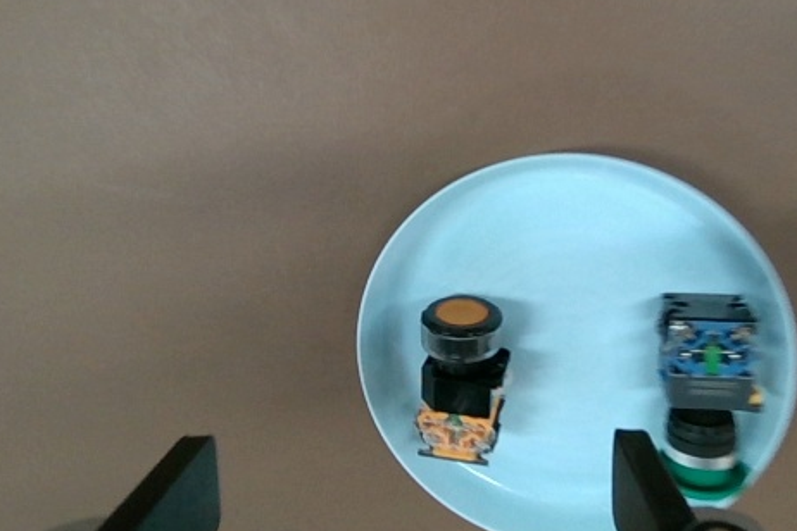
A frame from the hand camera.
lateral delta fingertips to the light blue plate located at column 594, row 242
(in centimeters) Roughly 6.6 centimeters right.
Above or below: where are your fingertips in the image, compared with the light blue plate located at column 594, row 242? In the image, the fingertips are below the light blue plate located at column 594, row 242.
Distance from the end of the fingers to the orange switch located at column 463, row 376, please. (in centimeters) 11.9 centimeters.
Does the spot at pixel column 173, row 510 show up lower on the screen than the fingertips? Yes.
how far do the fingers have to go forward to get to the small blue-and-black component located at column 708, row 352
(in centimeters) Around 9.6 centimeters forward.
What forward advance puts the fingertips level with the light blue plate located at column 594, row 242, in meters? 0.123 meters or so.
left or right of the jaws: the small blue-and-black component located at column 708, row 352 Hmm, right.
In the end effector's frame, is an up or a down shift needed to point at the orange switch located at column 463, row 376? You'd move down.
